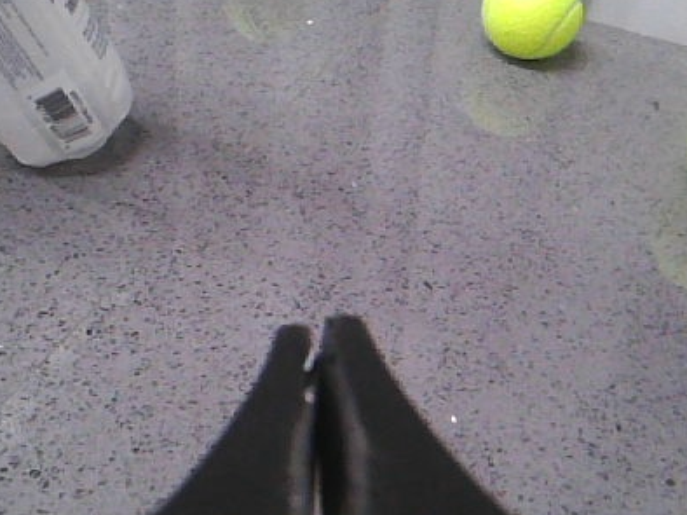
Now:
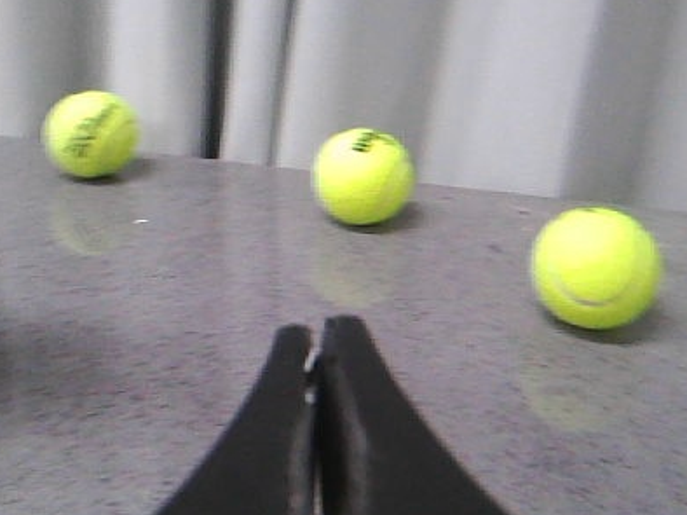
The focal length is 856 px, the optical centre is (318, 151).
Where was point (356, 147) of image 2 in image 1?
out of view
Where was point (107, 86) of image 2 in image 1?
out of view
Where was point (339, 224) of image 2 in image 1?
[501, 55]
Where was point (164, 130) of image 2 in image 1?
out of view
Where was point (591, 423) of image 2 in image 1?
out of view
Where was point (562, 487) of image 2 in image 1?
[674, 351]
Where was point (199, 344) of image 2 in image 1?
[357, 156]
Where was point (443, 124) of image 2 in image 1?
out of view
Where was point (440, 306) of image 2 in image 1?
[588, 157]
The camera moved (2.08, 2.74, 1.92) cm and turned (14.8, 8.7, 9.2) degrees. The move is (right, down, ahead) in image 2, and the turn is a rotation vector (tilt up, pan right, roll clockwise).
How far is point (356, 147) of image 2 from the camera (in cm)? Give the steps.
In image 1: out of view, so can't triangulate
Depth ≈ 57.0 cm
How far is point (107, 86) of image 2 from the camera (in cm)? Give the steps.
In image 1: out of view, so can't triangulate
Depth ≈ 72.7 cm
